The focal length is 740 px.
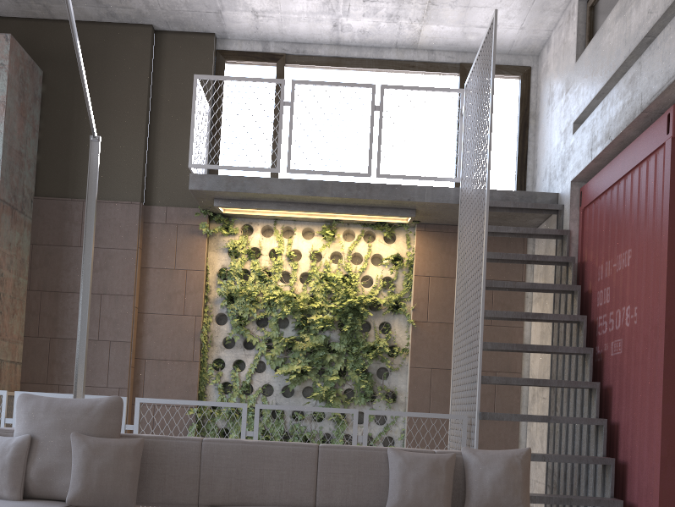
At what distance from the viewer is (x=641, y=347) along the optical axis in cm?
541

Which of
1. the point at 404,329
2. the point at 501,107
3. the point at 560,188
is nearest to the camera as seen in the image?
the point at 560,188

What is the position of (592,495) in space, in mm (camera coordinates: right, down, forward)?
(2033, 1907, 5676)

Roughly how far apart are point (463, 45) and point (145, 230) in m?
4.09

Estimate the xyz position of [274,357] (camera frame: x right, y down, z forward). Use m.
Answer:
(-0.69, 1.13, 8.06)

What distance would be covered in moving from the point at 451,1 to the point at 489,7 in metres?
0.40

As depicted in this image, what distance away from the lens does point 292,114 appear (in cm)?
769

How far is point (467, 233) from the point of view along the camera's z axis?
270 inches

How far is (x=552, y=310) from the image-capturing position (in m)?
7.29

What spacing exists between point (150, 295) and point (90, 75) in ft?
8.20

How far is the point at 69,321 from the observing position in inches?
314

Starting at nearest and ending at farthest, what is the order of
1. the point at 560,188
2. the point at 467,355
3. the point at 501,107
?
the point at 467,355, the point at 560,188, the point at 501,107

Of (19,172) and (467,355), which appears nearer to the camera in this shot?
(467,355)

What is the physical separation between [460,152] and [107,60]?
4021mm

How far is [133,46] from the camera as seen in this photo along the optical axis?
865 centimetres

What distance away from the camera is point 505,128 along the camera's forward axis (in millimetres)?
8768

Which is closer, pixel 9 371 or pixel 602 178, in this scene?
pixel 602 178

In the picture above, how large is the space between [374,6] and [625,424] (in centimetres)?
492

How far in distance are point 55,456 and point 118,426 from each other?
0.34m

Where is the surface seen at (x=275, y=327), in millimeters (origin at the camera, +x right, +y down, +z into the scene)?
(-686, 809, 8165)

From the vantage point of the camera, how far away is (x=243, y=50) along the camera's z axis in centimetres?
891

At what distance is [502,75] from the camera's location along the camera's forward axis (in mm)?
8884
